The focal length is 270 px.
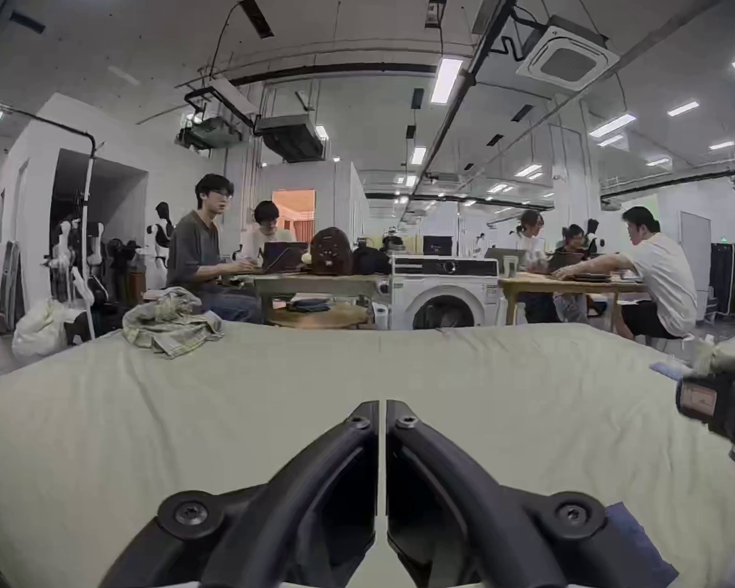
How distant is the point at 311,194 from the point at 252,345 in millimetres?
5904

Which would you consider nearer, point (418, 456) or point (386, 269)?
point (418, 456)

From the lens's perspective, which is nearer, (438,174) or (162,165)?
(162,165)

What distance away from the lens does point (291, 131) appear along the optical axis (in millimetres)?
4529

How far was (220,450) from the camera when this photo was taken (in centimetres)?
32.0

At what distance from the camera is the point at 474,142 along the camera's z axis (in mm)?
7306

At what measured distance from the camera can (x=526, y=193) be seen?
7.172 m

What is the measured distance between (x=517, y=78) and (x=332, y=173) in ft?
16.449

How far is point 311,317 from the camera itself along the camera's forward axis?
5.917 ft

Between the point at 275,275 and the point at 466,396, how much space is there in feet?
4.053

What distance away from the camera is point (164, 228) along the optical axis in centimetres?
286.3

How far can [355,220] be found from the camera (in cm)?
660.8

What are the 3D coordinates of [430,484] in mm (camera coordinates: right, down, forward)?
(17, 54, 64)

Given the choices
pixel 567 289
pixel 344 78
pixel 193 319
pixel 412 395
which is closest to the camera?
pixel 412 395

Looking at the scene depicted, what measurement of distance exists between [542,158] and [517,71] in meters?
4.442

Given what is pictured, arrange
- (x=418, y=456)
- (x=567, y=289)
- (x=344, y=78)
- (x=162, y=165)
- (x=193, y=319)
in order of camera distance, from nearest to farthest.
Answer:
(x=418, y=456)
(x=193, y=319)
(x=567, y=289)
(x=162, y=165)
(x=344, y=78)

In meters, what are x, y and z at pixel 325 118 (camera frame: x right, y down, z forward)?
(-1.159, -4.649, 6.147)

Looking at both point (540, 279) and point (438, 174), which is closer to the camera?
point (540, 279)

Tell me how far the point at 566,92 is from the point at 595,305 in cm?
517.7

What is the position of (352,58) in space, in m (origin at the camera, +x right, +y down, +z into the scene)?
(-0.317, -4.110, 3.540)

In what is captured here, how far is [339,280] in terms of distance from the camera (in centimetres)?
143.8

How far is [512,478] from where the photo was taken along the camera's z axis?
271 millimetres

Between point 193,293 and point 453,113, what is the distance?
5.230m
